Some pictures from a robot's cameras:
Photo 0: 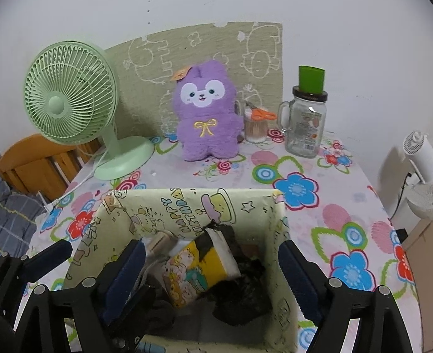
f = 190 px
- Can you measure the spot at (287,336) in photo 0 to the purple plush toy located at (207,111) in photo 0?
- 0.366 m
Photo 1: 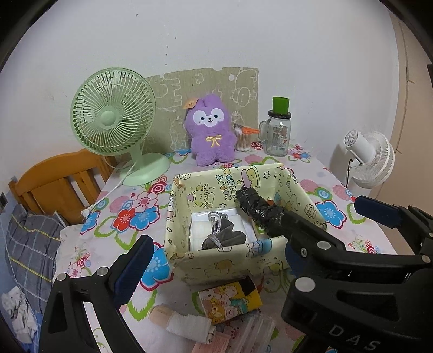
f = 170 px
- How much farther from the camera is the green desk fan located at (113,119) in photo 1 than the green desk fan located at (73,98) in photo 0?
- 0.045 m
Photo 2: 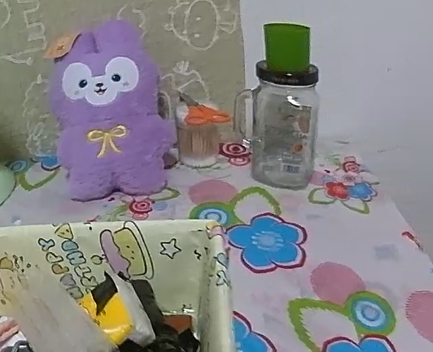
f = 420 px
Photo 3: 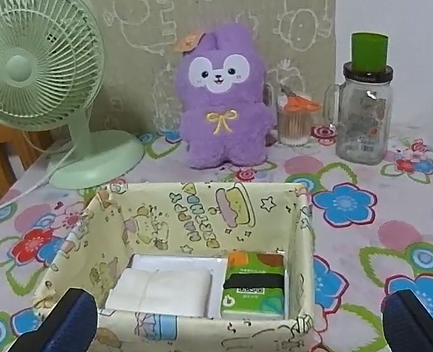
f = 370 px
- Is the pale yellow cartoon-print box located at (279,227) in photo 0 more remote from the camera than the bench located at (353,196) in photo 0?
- no
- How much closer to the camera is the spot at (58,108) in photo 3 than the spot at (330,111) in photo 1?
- 0.101 m
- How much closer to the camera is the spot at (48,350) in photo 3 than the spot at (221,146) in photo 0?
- 0.304 m
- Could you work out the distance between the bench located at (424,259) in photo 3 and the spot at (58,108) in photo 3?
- 0.485 m
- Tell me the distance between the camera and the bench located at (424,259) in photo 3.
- 0.351 m
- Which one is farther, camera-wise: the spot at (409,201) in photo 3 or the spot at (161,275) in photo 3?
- the spot at (409,201) in photo 3
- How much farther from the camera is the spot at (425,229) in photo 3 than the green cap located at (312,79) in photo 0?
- 0.101 m
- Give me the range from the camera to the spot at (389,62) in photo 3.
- 0.573 m
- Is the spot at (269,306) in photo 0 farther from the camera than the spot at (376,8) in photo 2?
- no
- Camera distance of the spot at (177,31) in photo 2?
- 0.540 m
